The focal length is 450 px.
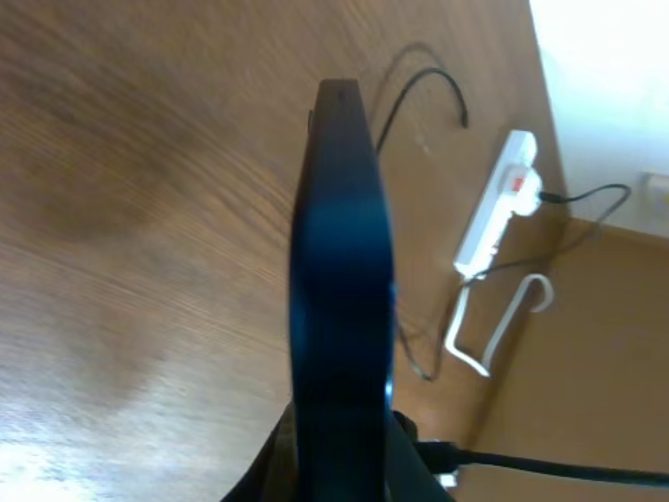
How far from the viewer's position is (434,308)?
0.579 m

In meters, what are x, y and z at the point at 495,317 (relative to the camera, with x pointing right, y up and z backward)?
(0.277, -0.114, -0.771)

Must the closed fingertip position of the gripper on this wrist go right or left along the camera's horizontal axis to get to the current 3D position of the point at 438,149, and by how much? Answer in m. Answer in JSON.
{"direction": "right", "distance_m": 0.110}

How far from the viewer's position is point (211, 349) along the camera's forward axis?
0.321 metres

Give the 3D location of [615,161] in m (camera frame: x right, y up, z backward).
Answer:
(0.468, 0.150, -0.741)

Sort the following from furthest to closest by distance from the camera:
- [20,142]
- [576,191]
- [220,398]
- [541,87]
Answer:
1. [576,191]
2. [541,87]
3. [220,398]
4. [20,142]

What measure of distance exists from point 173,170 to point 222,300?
9.8 cm

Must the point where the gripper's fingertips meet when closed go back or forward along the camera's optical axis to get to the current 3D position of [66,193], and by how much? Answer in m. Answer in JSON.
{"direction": "forward", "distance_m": 0.129}

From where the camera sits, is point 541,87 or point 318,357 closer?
point 318,357

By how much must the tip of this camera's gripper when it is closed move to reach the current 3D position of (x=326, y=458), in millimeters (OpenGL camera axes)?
(-2, 6, 35)

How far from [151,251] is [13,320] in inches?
2.94

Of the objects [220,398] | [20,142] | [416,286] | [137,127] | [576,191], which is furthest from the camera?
[576,191]

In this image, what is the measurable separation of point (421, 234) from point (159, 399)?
315 mm

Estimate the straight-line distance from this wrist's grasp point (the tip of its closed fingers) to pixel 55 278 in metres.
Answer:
0.198

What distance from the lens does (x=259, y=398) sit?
14.72 inches

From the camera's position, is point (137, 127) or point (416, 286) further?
point (416, 286)

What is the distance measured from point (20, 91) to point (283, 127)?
0.510 ft

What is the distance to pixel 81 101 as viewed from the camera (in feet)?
0.717

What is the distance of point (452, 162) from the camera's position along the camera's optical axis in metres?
0.509

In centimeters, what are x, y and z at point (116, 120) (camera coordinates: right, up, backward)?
(-11.2, 6.7, -23.3)

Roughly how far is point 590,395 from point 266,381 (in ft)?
2.397

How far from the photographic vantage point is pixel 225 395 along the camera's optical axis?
344mm

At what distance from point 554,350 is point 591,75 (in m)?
0.542

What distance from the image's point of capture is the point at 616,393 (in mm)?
817

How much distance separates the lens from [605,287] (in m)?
0.901

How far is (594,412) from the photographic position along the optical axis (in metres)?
0.825

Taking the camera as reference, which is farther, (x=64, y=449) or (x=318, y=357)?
(x=64, y=449)
